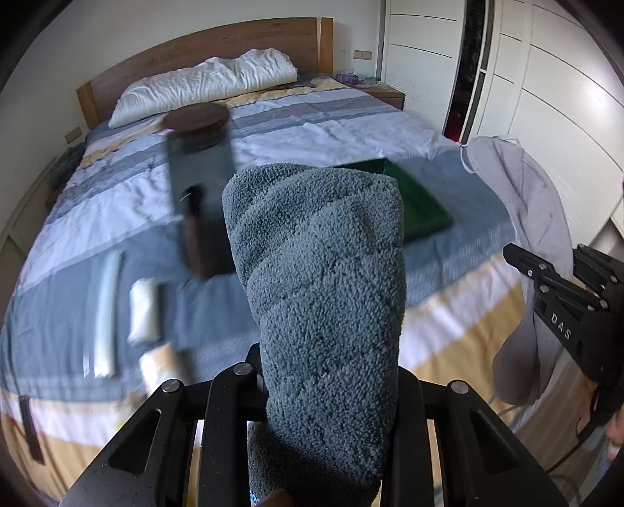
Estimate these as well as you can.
[INFO] the spot at pixel (300, 189) distance to camera: 8.3 centimetres
[INFO] greater camera distance (the spot at pixel (204, 82), the spot at pixel (226, 347)): the spot at pixel (204, 82)
[INFO] the spot at pixel (356, 138) / the spot at pixel (300, 189) distance: 64.8 centimetres
[INFO] estimated 3D distance, the spot at pixel (316, 358) to the spot at pixel (476, 316): 35.2 centimetres
[INFO] viewer distance to the spot at pixel (363, 115): 75.3 centimetres
